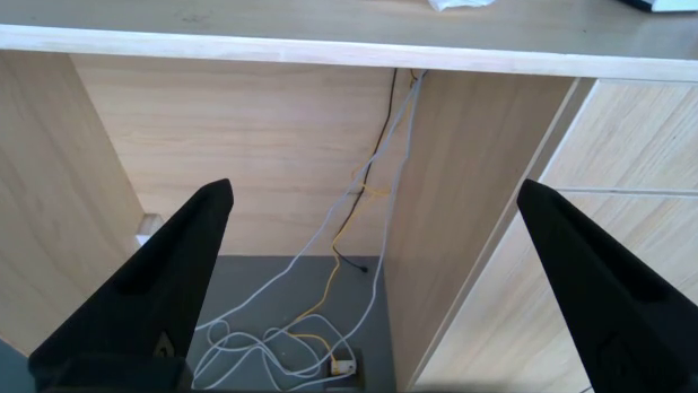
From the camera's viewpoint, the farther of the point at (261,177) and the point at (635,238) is the point at (261,177).
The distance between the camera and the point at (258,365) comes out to 1045 mm.
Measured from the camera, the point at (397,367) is 1009 mm away.
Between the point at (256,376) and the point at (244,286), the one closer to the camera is the point at (256,376).
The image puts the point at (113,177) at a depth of 945 mm.
